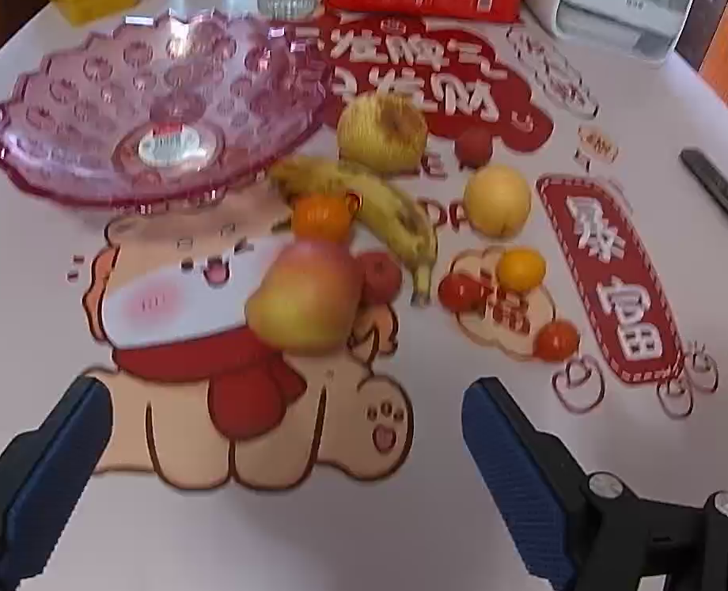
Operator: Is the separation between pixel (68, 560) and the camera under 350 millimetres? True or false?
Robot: True.
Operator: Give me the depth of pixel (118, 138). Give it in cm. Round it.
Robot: 37 centimetres.
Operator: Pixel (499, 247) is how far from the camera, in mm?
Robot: 360 millimetres.
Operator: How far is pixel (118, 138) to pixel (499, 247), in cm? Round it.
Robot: 33 centimetres.
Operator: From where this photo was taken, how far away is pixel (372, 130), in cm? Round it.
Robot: 34 centimetres.
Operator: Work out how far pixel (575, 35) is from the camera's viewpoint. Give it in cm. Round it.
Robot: 61 centimetres.
